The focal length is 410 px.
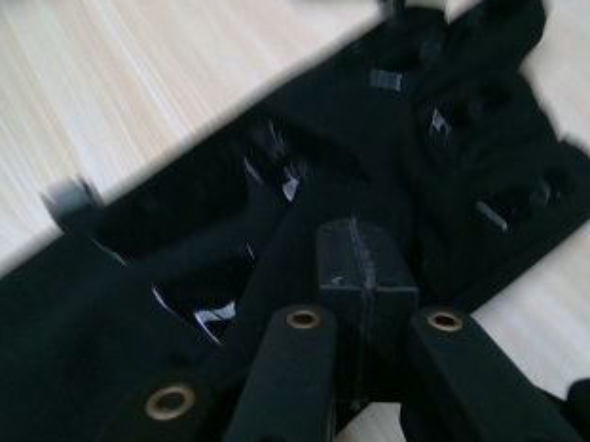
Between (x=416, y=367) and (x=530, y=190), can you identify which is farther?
(x=530, y=190)

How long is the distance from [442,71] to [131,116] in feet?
0.36

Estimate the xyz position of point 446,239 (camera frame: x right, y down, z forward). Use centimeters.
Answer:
(4.0, 0.5, 10.8)

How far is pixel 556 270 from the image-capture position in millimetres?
123

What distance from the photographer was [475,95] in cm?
12.7

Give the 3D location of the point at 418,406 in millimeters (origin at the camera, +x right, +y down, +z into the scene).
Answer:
(20, 30, 66)

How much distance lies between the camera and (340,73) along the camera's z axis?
0.14 m

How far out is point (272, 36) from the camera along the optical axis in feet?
0.54

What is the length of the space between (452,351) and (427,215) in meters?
0.06

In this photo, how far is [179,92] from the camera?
0.517 ft

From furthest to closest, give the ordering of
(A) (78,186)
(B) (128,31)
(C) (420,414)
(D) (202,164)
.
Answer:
1. (B) (128,31)
2. (A) (78,186)
3. (D) (202,164)
4. (C) (420,414)

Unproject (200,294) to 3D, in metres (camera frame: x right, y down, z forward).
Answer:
(-0.022, 0.018, 0.099)

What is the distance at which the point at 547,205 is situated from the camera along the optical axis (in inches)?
4.45

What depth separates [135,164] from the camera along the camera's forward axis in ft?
0.48

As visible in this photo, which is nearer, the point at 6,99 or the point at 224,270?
the point at 224,270

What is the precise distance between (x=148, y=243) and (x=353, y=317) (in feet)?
0.20

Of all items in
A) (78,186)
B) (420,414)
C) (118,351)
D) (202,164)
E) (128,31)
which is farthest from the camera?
(128,31)

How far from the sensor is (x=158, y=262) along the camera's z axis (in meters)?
0.10

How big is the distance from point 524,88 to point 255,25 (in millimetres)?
105

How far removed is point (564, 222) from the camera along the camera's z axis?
11.2 cm

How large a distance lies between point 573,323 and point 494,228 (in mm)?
39

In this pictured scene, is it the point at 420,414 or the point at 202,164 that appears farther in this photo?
the point at 202,164

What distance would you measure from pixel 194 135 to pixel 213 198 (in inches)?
1.85
